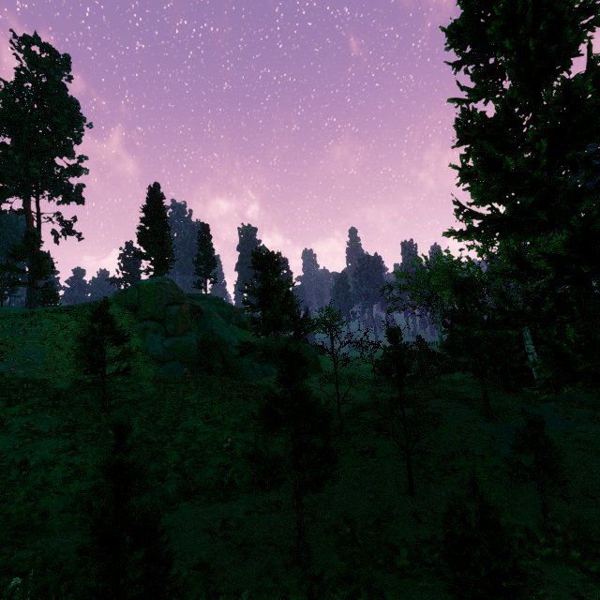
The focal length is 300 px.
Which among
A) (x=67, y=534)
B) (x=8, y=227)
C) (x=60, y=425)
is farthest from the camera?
(x=8, y=227)

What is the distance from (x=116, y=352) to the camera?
90.3 ft

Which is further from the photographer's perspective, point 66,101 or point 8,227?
point 8,227

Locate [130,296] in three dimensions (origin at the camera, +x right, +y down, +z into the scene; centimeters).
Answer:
(-1809, -35, 3206)

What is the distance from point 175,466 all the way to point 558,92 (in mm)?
18961

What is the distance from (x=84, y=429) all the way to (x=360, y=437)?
14.4 meters

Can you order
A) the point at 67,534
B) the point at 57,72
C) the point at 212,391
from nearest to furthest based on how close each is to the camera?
1. the point at 67,534
2. the point at 212,391
3. the point at 57,72

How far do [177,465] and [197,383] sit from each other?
393 inches

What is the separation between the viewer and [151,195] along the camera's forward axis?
138ft

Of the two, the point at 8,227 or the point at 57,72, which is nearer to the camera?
the point at 57,72

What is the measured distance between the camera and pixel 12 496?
10.6 m

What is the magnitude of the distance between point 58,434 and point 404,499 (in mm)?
15712

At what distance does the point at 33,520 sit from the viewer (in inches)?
392

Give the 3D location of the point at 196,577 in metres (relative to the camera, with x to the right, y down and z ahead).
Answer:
(-2.69, 7.18, 7.78)

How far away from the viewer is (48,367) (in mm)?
24219

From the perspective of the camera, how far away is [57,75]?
153ft

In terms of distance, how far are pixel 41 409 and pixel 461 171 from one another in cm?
2330

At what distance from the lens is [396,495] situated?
12.2m

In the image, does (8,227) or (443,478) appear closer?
(443,478)

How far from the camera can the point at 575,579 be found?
7941 mm

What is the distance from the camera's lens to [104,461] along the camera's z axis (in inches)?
210

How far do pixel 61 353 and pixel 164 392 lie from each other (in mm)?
12676

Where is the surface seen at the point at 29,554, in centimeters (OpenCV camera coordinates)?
(-753, 709, 835)
